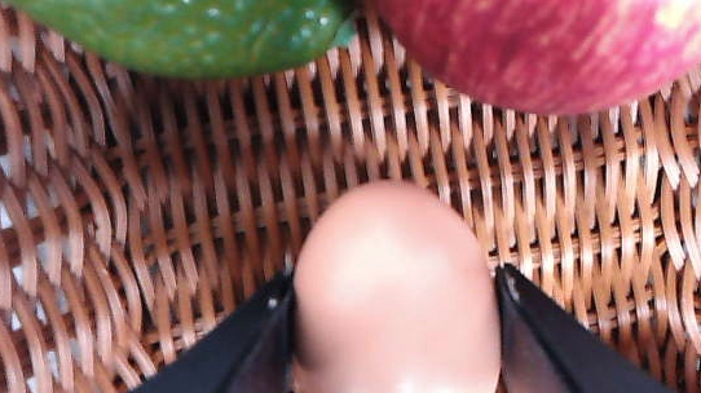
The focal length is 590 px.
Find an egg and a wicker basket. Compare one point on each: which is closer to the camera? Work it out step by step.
Egg: at (399, 326), depth ≈ 10.4 cm
Wicker basket: at (140, 199), depth ≈ 13.8 cm
Comparison: 10.4 < 13.8
Answer: egg
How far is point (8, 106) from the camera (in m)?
0.116
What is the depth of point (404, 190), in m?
0.117
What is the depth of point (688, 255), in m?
0.142
